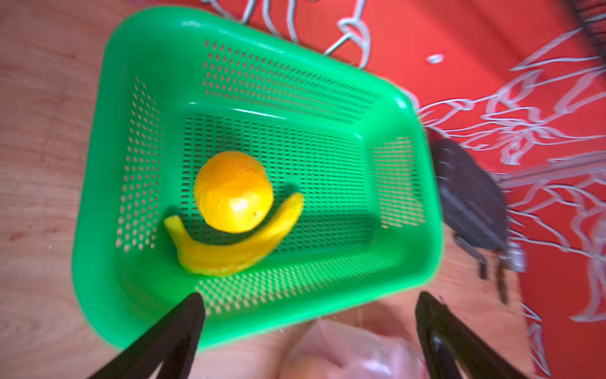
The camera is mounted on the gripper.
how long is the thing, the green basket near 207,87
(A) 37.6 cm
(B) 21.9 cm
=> A
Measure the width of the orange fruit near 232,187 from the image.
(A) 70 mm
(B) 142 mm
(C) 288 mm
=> A
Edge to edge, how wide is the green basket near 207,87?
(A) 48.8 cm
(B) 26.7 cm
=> B
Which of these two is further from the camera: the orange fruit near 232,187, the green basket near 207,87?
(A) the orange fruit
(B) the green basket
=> B
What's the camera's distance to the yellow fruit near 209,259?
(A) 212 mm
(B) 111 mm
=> A
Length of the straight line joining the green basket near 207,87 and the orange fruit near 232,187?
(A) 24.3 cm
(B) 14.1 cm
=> B
